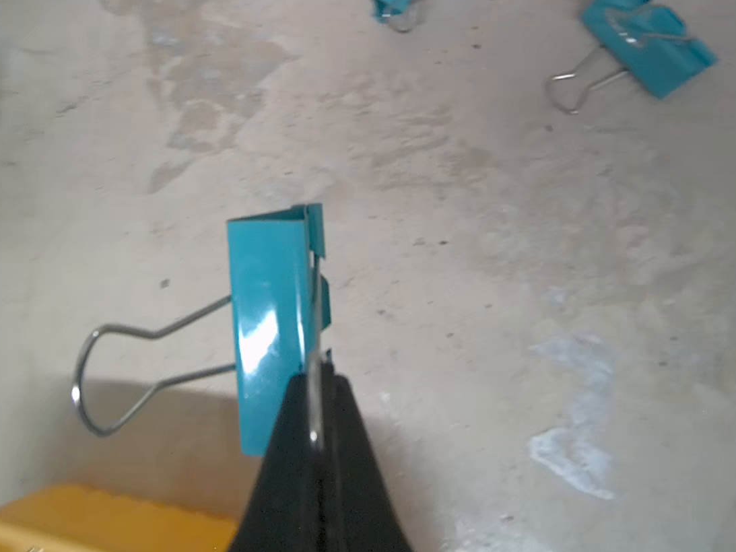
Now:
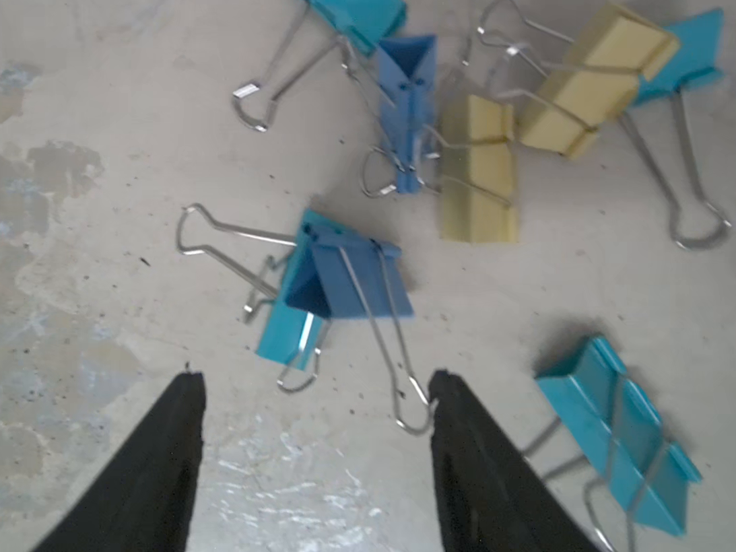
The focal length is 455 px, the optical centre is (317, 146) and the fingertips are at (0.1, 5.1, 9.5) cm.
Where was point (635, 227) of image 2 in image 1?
out of view
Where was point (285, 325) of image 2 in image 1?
out of view
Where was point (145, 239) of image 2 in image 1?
out of view
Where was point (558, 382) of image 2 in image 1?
[596, 14]
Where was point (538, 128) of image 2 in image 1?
out of view
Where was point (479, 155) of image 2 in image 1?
out of view
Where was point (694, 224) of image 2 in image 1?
out of view
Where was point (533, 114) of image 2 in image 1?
out of view
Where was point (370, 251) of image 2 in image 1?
out of view
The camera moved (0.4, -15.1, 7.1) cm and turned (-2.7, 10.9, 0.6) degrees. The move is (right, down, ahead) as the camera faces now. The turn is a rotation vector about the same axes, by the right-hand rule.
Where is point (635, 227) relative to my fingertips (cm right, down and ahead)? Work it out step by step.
In image 1: out of view, so can't triangulate
Estimated depth: about 17.5 cm
Right of the camera: about 12.2 cm
Down from the camera: about 2.9 cm
Offset = (right, down, depth) - fingertips = (12.2, 2.9, 17.5) - (0.1, 5.1, 9.5) = (12.1, -2.2, 8.0) cm
Between the fingers? no
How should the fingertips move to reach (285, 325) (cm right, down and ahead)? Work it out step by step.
In image 1: out of view, so can't triangulate
Estimated depth: about 15.9 cm
Right of the camera: about -1.1 cm
Down from the camera: about 5.8 cm
Offset = (right, down, depth) - fingertips = (-1.1, 5.8, 15.9) - (0.1, 5.1, 9.5) = (-1.2, 0.7, 6.4) cm
Between the fingers? no
